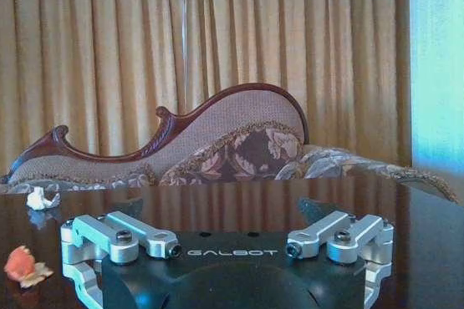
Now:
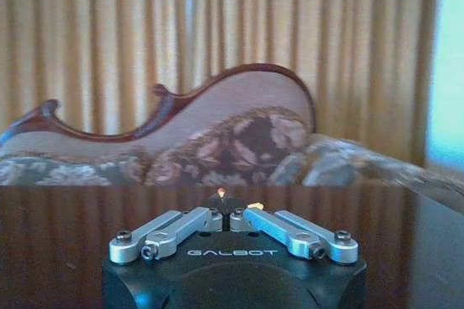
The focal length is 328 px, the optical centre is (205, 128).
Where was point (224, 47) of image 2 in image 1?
[218, 69]
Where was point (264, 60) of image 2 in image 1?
[256, 80]
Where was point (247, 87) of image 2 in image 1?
[242, 105]
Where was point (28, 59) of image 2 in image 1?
[34, 89]
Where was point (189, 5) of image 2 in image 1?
[184, 33]
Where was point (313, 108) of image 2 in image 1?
[304, 121]
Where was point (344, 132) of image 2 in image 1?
[334, 142]
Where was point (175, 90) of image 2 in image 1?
[175, 111]
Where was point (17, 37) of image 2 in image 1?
[24, 70]
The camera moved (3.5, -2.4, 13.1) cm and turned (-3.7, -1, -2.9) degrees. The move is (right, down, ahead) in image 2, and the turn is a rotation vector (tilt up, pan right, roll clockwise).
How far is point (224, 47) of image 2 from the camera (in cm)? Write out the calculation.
Match in image 1: (218, 69)
Lens distortion: small
With the camera's turn undone = (218, 69) rotated by (3.7, 1, 2.9) degrees = (228, 48)
Disparity in x = 228 - 224 = 4 px, too small to triangulate
Depth: about 219.7 cm
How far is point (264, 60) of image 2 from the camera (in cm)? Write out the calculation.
Match in image 1: (256, 80)
Lens distortion: small
With the camera's turn undone = (256, 80) rotated by (3.7, 1, 2.9) degrees = (265, 61)
Disparity in x = 265 - 264 = 1 px, too small to triangulate
Depth: about 222.2 cm
